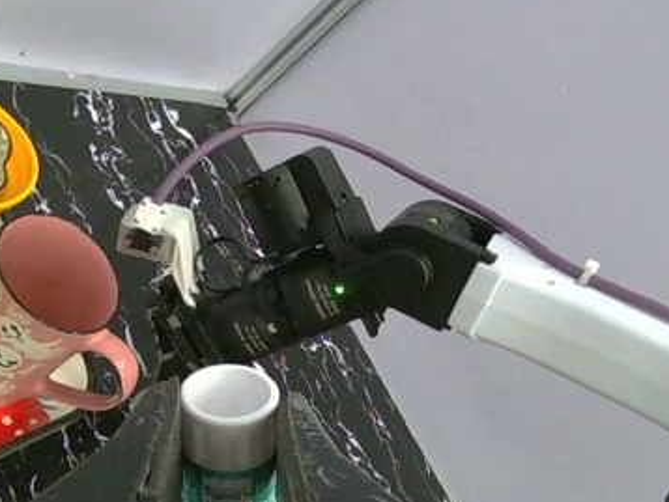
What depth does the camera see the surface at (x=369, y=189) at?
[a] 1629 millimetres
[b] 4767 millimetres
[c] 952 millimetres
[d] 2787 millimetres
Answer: [c] 952 millimetres
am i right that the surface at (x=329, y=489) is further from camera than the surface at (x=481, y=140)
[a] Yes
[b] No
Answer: [b] No
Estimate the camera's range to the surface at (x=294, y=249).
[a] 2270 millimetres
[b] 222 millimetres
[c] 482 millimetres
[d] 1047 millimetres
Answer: [c] 482 millimetres
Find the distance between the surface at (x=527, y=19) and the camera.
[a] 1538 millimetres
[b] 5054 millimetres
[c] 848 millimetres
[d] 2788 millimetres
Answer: [c] 848 millimetres
